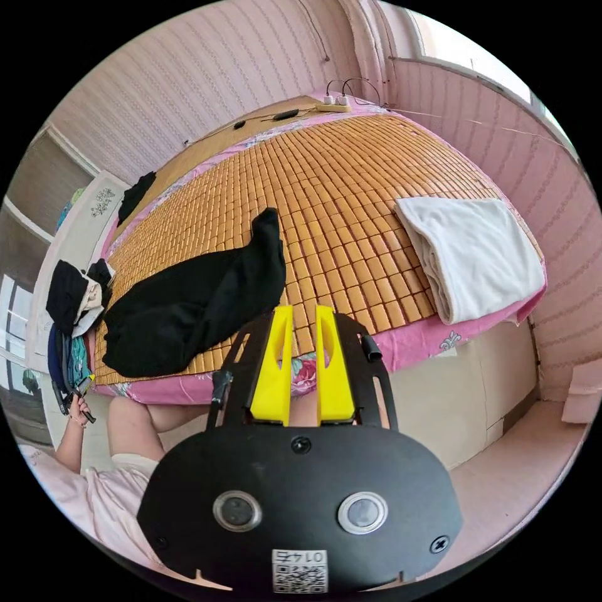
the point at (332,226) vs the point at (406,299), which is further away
the point at (332,226)
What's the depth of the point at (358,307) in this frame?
26.9 cm
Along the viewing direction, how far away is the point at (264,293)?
31.1 cm
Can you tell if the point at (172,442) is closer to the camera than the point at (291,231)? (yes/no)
no
